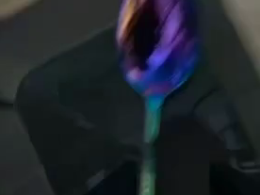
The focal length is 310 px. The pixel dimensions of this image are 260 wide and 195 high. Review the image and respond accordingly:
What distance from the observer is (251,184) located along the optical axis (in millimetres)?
82

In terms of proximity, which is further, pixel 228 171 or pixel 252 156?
pixel 252 156

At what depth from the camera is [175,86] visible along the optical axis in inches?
6.04

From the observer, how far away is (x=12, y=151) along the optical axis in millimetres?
196

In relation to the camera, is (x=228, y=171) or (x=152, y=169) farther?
(x=152, y=169)

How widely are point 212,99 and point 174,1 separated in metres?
0.06

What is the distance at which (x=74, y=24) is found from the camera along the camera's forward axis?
199 millimetres

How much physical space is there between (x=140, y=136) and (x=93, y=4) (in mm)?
88

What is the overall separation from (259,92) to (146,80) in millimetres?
71

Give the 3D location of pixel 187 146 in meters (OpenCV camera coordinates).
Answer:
(0.034, 0.029, 0.177)

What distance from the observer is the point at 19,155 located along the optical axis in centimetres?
19.5

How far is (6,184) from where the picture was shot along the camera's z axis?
0.20 meters

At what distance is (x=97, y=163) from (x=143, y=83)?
6.4cm

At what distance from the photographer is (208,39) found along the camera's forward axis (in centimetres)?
18.3

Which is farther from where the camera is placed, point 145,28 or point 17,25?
point 17,25

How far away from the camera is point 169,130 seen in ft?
0.59

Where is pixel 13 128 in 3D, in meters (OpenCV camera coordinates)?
(-0.073, 0.020, 0.197)
